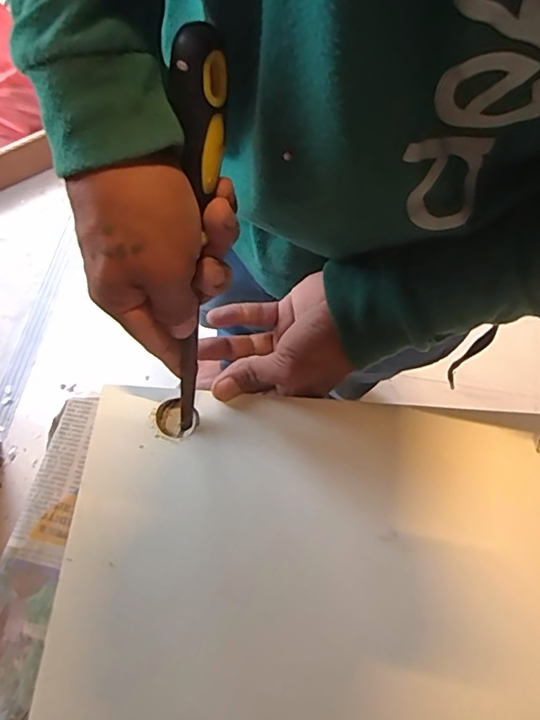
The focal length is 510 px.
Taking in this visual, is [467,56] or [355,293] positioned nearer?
[467,56]

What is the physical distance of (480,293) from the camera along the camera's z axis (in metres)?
0.30

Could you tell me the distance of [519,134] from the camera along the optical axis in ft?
0.88

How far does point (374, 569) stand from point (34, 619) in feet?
0.78

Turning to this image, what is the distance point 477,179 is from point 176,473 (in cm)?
27.3

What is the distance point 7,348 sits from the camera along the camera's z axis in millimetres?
1321

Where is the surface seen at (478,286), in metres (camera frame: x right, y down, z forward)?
(0.121, -0.043, 0.296)

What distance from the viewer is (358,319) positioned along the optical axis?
34.0 centimetres

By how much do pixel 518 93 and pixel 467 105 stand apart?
2.3 centimetres

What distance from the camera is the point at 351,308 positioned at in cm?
34.0

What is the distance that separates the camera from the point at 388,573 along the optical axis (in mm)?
348

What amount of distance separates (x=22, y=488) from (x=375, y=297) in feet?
3.56

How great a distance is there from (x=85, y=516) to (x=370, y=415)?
21.7cm

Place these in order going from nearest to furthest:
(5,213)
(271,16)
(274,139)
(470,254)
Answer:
(271,16)
(274,139)
(470,254)
(5,213)

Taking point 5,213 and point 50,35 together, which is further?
point 5,213

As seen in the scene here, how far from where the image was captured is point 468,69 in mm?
221

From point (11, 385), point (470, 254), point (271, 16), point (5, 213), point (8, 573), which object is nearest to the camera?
point (271, 16)

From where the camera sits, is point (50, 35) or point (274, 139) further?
point (274, 139)

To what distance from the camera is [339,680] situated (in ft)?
1.09

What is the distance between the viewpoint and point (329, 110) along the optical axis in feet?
0.71

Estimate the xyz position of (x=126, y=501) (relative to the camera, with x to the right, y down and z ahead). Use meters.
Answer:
(-0.102, 0.101, 0.366)

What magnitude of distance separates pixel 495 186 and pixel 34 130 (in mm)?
1540

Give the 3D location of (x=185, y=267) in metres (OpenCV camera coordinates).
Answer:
(-0.043, -0.047, 0.262)
